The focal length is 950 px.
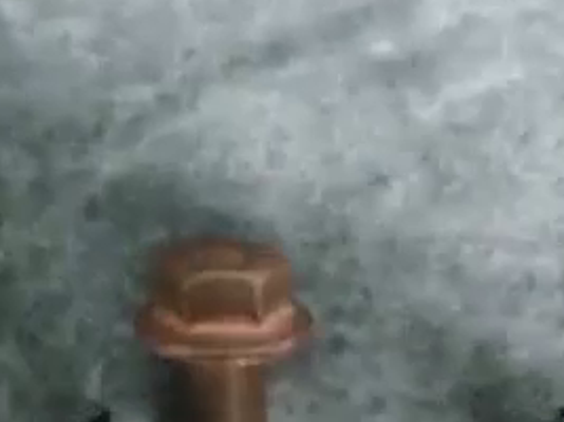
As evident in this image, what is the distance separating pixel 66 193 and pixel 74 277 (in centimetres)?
1.2

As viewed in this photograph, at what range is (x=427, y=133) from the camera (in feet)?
0.453

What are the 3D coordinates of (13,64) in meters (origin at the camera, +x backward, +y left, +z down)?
(-0.130, 0.037, -0.020)

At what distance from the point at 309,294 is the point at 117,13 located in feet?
0.155

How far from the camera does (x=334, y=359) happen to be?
13.8cm

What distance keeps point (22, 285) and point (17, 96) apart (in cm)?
2.6

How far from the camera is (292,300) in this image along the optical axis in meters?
0.132

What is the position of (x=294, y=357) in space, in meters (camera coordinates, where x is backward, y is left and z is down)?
(-0.137, -0.002, 0.021)

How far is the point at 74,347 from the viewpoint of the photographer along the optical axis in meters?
0.133

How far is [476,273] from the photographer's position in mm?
140

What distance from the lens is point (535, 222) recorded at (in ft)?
0.462

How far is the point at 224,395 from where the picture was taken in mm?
128

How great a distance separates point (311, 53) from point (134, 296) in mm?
42

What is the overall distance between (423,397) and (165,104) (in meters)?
0.056

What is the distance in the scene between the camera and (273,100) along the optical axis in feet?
0.443

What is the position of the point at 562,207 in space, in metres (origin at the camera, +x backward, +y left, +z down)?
(-0.141, -0.039, 0.000)

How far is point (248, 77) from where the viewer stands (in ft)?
0.441
